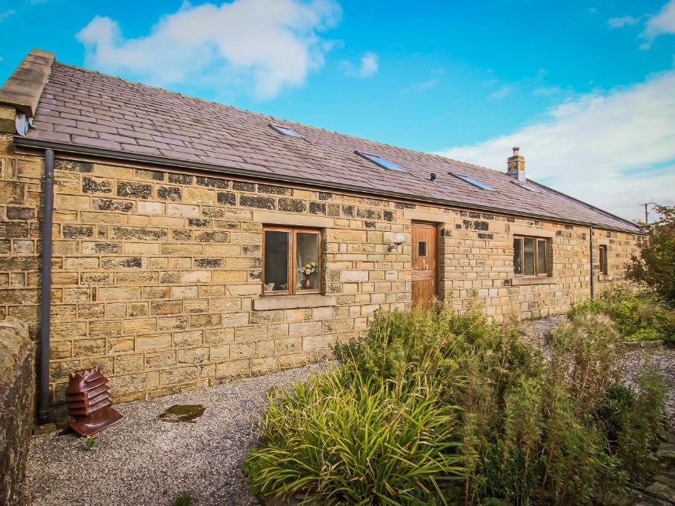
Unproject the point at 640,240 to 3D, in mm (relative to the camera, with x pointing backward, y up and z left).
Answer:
(-15053, 529, -12711)

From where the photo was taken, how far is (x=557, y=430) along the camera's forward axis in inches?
91.9

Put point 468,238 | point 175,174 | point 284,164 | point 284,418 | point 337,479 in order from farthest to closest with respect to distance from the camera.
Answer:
point 468,238 → point 284,164 → point 175,174 → point 284,418 → point 337,479

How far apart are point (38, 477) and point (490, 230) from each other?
372 inches

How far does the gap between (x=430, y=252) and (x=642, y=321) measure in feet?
16.0

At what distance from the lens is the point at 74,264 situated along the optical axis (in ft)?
14.8

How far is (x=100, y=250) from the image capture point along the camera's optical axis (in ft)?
15.3

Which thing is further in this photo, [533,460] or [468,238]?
[468,238]

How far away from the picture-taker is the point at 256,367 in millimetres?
5662

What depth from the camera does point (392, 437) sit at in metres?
2.64

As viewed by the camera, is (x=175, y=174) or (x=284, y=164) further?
(x=284, y=164)

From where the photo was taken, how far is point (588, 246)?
12380 mm

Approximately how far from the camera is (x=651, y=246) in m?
9.93

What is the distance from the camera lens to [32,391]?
12.9ft

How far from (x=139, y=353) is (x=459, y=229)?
7.06 metres

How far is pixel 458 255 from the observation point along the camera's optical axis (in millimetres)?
8627

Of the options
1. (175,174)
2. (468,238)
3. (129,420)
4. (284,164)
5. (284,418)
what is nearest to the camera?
(284,418)

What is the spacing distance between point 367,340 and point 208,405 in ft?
7.21

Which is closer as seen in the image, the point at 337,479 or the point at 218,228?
the point at 337,479

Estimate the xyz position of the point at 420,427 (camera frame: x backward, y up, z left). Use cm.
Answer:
(-275, -133, -63)

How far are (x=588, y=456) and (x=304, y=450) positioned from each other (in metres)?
1.95

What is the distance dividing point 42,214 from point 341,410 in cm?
421

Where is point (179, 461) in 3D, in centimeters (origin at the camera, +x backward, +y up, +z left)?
(-337, -194, 147)
